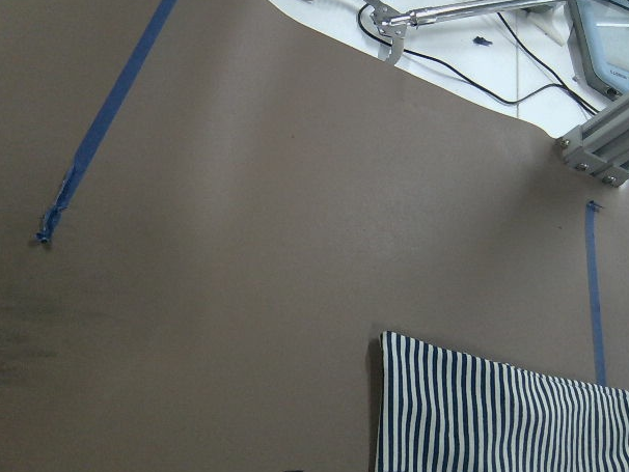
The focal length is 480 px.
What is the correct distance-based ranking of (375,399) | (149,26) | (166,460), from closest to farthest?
(166,460) → (375,399) → (149,26)

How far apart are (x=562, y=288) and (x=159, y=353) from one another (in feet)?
1.029

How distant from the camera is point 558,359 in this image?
36.2 cm

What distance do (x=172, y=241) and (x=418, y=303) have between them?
0.171 metres

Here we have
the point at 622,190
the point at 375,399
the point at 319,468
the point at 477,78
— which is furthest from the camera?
the point at 477,78

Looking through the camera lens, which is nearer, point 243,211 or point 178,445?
point 178,445

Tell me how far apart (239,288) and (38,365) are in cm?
11.3

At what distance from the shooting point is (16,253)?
0.261 m

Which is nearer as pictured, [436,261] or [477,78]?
[436,261]

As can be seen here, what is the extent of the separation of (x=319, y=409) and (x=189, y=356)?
8.2 cm

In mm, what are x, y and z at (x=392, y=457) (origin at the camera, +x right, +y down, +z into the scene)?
(47, 133, 288)

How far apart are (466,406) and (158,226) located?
0.753 ft

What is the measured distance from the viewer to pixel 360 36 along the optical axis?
1.936 feet

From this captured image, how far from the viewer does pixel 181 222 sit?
302 millimetres

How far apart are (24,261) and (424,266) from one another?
0.837ft

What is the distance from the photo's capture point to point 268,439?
0.268 m

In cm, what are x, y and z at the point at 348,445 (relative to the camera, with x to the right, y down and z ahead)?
(2.0, 12.3, 28.2)

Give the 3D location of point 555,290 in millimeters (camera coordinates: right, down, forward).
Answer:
(194, 44, 388)

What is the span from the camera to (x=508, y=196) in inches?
16.22

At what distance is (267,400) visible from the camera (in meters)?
0.276

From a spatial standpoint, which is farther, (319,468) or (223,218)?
(223,218)

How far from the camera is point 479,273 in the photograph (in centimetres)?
36.8

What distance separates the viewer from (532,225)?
1.340ft
